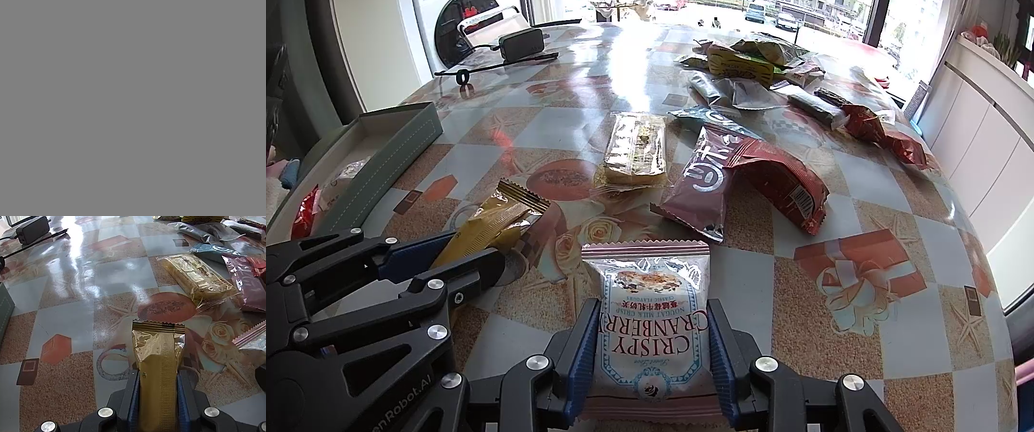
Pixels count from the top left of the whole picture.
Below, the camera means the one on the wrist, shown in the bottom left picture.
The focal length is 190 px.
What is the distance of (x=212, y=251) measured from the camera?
0.639ft

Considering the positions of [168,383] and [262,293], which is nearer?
[168,383]

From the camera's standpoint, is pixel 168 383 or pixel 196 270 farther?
pixel 196 270

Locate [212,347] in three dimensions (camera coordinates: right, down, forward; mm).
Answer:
(58, 18, 130)

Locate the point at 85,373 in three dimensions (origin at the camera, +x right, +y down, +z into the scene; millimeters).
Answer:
(-34, 35, 128)

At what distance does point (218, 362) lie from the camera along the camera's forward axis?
0.122 metres

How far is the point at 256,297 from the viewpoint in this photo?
0.458ft

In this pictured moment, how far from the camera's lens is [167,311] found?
6.19 inches

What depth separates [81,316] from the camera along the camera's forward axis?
16.5 cm

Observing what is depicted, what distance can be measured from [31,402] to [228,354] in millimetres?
149

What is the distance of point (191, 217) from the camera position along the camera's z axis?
0.855 ft

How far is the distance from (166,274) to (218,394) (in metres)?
0.130

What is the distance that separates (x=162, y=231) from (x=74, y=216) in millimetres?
239

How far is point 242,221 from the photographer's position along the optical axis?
281 mm

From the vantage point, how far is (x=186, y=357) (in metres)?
0.128

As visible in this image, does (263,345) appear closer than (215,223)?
Yes

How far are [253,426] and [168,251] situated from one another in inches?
8.30

